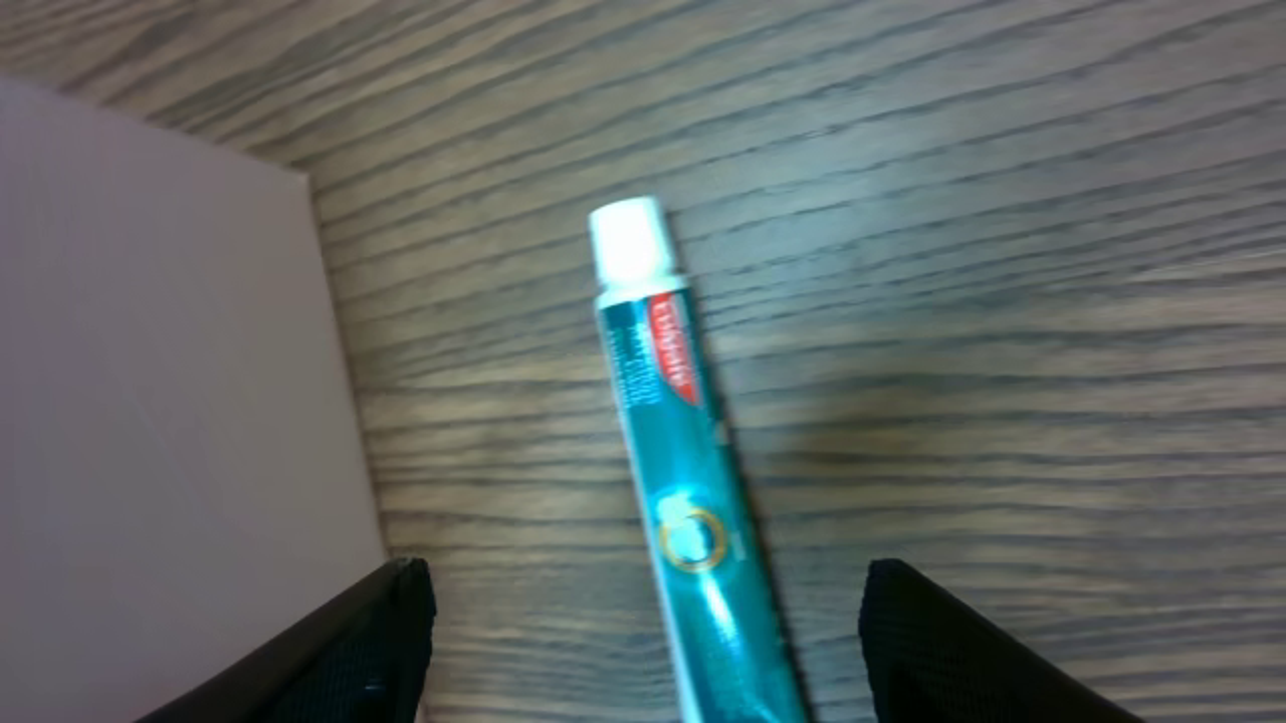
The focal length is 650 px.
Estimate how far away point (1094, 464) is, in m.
0.141
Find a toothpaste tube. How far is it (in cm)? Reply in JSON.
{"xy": [734, 675], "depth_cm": 14.7}
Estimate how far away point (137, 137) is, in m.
0.134
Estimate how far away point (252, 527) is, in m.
0.139
